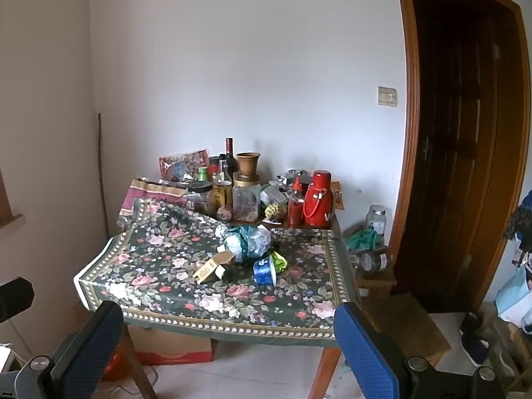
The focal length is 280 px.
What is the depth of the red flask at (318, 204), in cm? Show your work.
Actual size ≈ 19.0 cm
Opposite edges: (317, 227), (320, 170)
Size in pixels = √((320 − 317)² + (227 − 170)²) = 57 px
Distance = focal length × actual size ÷ size in pixels = 280 × 19.0 ÷ 57 = 93.3 cm
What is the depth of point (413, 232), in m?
1.971
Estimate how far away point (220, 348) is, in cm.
134.9
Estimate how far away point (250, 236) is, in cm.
74.7
